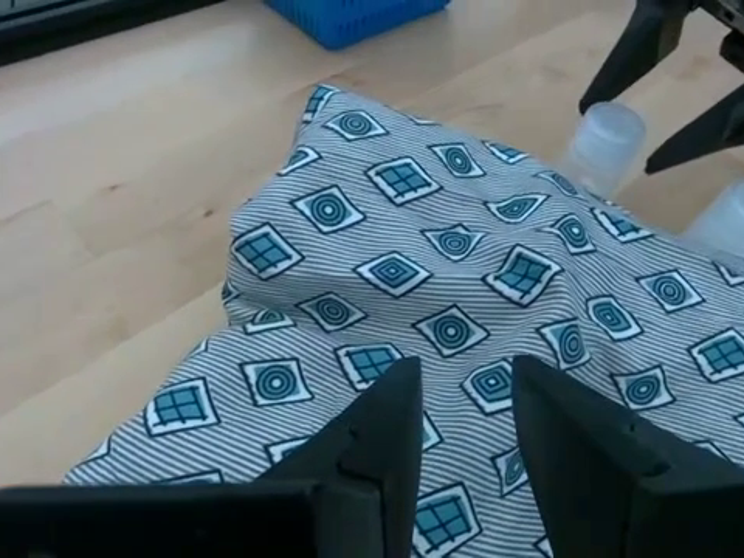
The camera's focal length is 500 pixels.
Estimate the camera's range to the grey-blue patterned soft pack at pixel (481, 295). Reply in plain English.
6.4 inches, roughly.
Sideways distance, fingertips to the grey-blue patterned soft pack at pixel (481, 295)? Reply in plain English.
0.4 inches right to line up with the grey-blue patterned soft pack at pixel (481, 295).
